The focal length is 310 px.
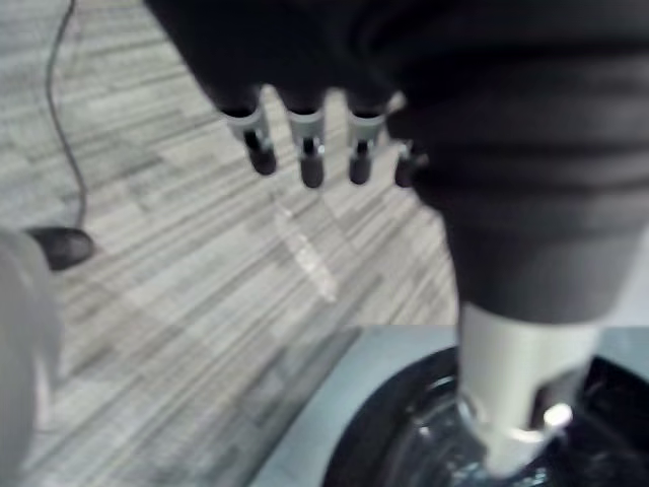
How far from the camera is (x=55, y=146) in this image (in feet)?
1.66

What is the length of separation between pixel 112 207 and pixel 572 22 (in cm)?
65.9

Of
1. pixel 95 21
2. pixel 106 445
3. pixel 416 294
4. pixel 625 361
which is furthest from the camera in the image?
pixel 416 294

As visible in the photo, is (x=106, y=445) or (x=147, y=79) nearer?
(x=106, y=445)

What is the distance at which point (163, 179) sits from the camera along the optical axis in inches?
23.67

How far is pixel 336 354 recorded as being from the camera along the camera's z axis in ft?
2.55

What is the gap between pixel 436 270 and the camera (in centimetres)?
111.3

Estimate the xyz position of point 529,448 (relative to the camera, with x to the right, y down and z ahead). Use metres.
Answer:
(0.057, 0.057, 0.088)

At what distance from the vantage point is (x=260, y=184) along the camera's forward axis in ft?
2.40

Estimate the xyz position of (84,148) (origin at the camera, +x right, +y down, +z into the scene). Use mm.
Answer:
(-432, -178, 531)

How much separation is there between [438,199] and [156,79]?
75.8cm

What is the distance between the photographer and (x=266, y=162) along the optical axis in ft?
0.51

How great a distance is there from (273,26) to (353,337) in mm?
813

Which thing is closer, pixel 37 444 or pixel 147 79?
pixel 37 444

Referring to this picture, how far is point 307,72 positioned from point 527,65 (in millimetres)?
48

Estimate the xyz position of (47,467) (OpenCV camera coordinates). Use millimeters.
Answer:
(-416, 313, 433)

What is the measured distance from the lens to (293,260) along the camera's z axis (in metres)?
0.75

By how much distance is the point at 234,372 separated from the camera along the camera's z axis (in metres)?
0.62

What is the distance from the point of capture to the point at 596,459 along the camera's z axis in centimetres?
34.2

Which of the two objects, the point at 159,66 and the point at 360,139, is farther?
the point at 159,66

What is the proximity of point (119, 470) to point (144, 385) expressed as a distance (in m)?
0.13

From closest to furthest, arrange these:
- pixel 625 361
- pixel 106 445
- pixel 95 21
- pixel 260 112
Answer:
pixel 260 112 < pixel 625 361 < pixel 106 445 < pixel 95 21
